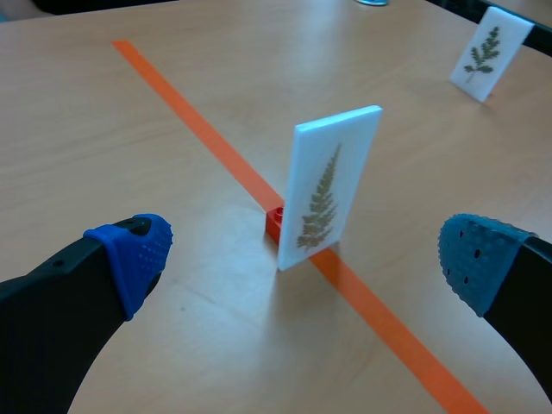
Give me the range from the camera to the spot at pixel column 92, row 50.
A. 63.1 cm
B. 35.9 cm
B
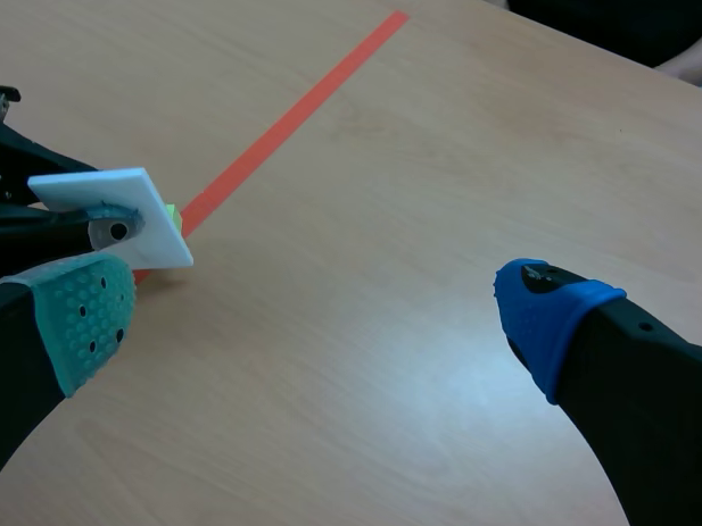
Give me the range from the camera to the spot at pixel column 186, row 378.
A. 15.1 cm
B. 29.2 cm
B
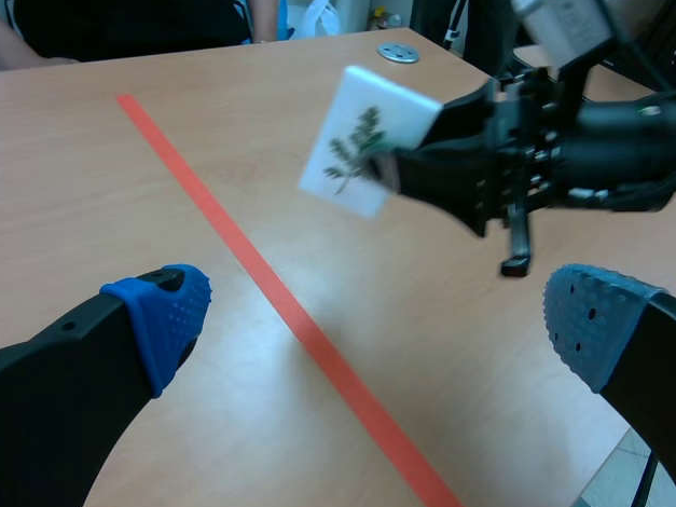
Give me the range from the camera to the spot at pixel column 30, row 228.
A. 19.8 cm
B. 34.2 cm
B
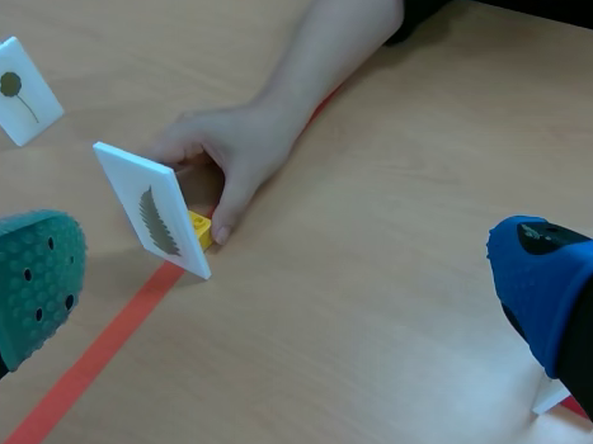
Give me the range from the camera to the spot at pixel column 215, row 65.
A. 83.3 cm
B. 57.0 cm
B
